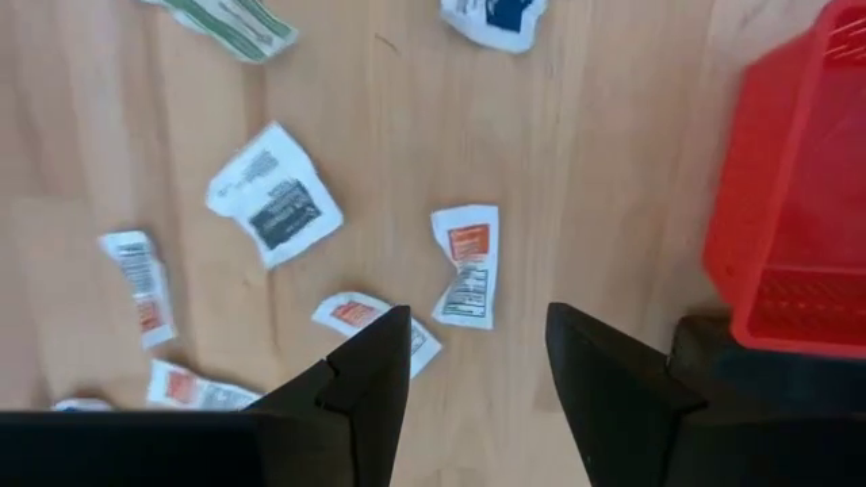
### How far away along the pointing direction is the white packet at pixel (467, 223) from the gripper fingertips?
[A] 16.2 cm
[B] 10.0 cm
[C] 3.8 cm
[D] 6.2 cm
B

